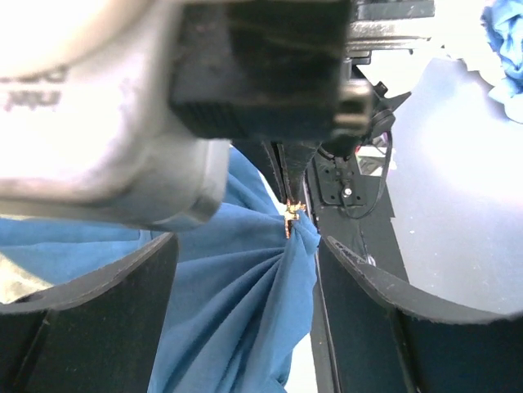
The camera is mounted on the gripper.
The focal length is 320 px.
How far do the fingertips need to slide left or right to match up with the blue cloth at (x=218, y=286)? 0.022 m to the left
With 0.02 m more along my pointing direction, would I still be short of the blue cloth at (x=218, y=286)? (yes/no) no
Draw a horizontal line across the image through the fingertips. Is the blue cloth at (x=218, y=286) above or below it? below
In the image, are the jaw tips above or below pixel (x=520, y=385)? above
